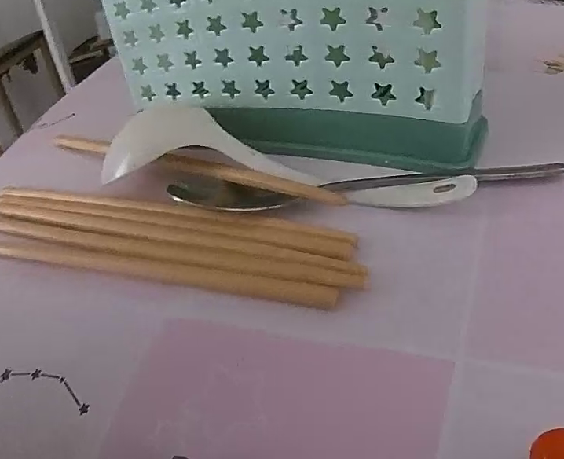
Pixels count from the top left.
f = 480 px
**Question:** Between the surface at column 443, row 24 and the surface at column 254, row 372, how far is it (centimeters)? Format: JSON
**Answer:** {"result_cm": 13.6}

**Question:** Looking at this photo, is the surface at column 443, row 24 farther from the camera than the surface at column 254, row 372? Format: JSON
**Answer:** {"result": true}

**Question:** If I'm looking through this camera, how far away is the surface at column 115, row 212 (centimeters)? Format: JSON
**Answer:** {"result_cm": 21.3}

